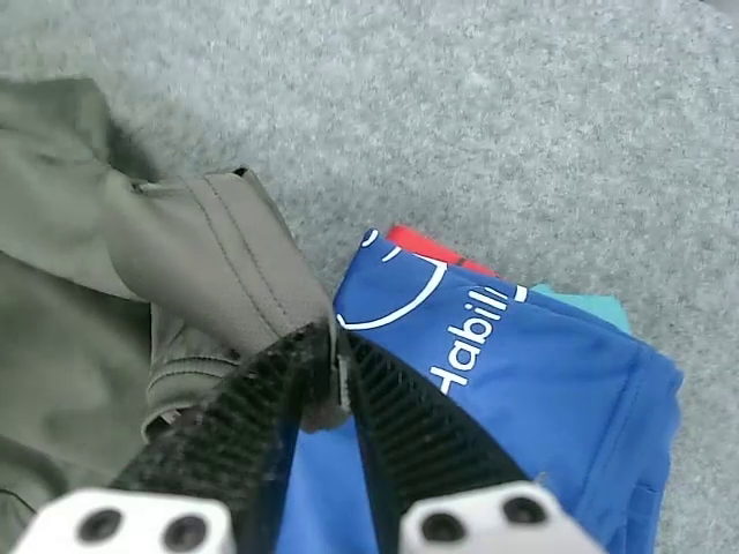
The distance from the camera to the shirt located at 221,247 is 16.1 cm.
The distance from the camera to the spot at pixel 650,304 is 31.4 cm.
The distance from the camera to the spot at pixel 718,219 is 32.1 cm.
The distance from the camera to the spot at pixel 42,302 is 22.5 cm.
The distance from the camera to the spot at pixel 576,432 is 24.1 cm.
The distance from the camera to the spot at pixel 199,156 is 27.8 cm.
